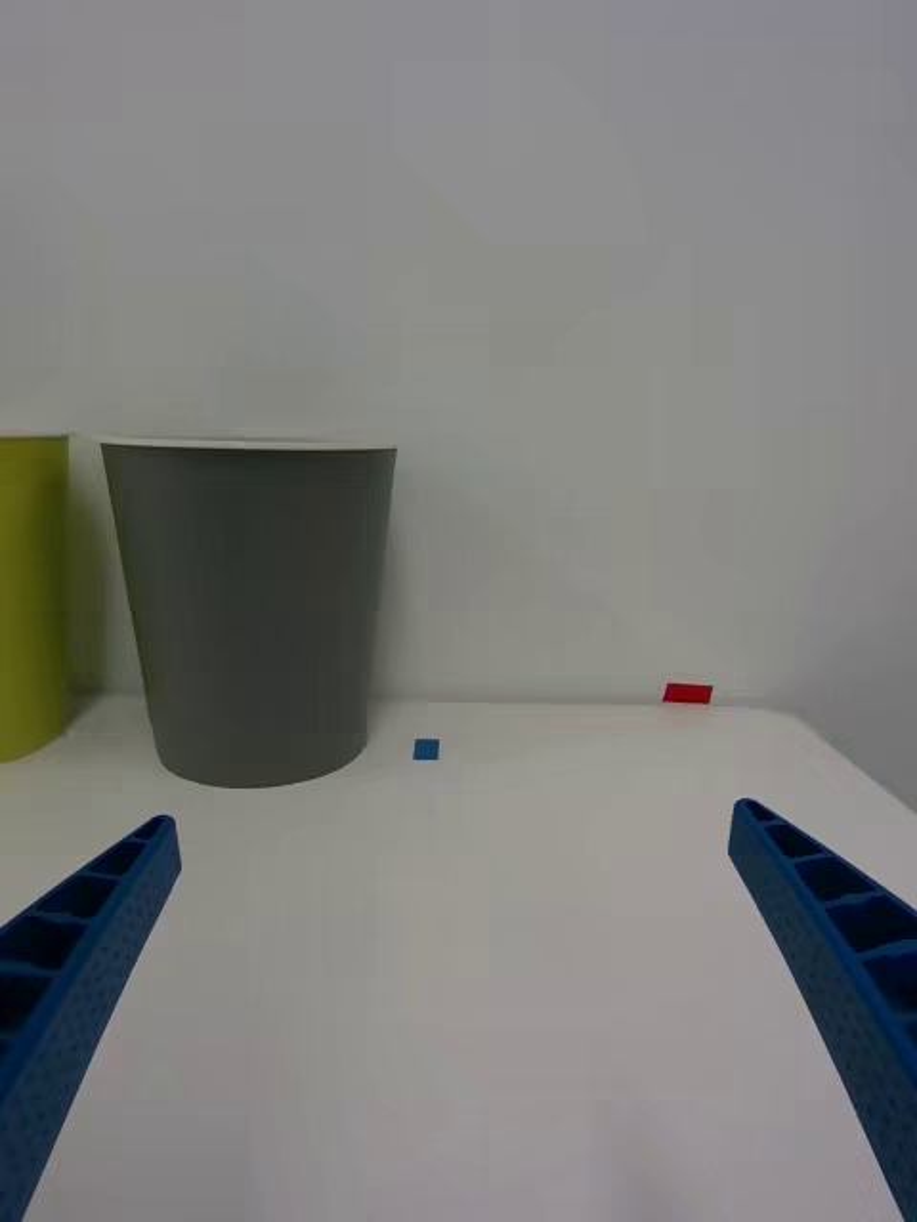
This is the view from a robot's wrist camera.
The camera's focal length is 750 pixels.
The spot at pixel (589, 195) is 42 centimeters above the tabletop.
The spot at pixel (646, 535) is 16 centimeters above the tabletop.
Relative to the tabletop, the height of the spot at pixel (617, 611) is 9 centimeters.
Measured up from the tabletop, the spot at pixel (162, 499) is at 20 centimeters.
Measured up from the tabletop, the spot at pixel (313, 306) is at 33 centimeters.
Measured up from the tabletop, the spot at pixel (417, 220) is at 40 centimeters.
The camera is 25 centimeters above the tabletop.
